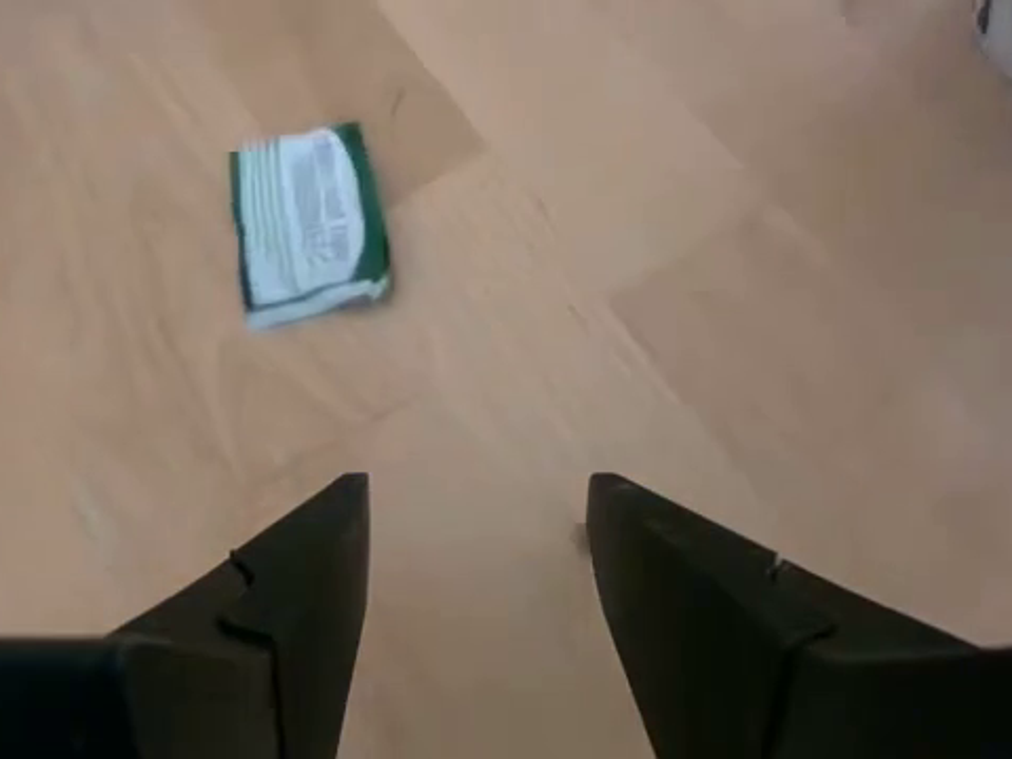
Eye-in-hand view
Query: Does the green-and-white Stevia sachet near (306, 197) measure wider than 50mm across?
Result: No
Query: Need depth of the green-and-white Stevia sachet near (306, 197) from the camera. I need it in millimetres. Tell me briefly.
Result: Depth: 169mm.
